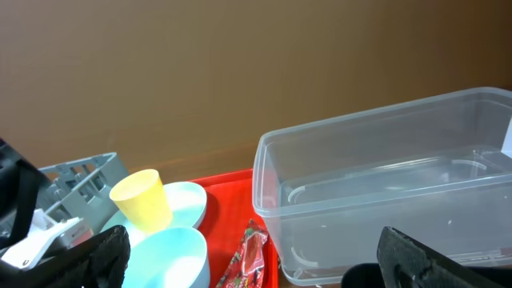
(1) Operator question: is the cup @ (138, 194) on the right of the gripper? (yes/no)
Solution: No
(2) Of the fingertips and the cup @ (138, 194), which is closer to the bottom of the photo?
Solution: The fingertips
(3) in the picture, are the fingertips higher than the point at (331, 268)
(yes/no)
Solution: Yes
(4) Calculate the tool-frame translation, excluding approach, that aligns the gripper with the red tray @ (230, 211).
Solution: Left: 3.9 centimeters, down: 20.0 centimeters
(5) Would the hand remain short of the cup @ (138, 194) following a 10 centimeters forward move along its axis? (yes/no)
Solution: Yes
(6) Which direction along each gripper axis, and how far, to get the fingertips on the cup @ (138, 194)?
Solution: Left: 16.3 centimeters, down: 14.4 centimeters, forward: 22.6 centimeters
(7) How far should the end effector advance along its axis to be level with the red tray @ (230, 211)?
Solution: 26.0 centimeters
